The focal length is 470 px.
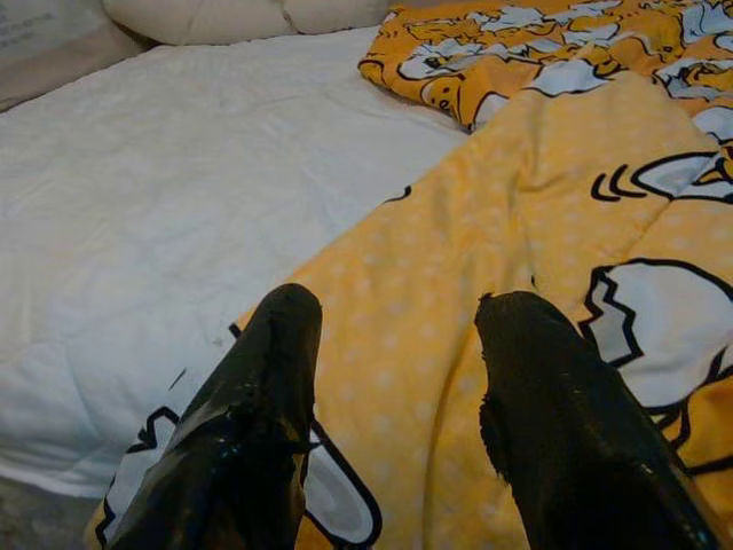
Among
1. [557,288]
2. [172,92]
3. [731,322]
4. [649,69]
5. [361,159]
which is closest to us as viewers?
[731,322]

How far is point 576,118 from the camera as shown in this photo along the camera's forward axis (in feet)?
1.491

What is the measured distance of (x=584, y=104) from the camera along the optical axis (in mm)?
469

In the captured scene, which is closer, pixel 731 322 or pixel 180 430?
pixel 180 430

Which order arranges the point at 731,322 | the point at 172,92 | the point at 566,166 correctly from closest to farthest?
the point at 731,322
the point at 566,166
the point at 172,92

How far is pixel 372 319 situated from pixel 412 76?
0.498 meters

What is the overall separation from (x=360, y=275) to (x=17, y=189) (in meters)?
0.536

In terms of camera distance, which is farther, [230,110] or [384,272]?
[230,110]

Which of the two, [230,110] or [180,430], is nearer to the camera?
[180,430]

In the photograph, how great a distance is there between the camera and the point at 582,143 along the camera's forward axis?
426 millimetres

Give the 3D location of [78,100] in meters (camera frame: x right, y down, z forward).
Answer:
(-0.581, -0.341, 0.913)

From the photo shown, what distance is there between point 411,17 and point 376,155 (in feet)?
2.369

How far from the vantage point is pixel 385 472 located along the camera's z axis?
27.5 centimetres

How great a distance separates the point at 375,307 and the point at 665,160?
278 millimetres

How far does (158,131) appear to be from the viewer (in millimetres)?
725

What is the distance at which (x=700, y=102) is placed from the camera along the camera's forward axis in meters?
0.543

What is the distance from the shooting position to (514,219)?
38.5 centimetres

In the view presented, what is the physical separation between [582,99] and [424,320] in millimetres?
328

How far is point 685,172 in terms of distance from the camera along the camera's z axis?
1.212 ft

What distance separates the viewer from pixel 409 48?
904 millimetres

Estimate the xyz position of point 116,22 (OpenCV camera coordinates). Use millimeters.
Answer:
(-661, -650, 1194)

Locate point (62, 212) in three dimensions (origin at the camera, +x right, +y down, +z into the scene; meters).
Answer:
(-0.366, -0.069, 0.545)

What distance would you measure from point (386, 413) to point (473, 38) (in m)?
0.862
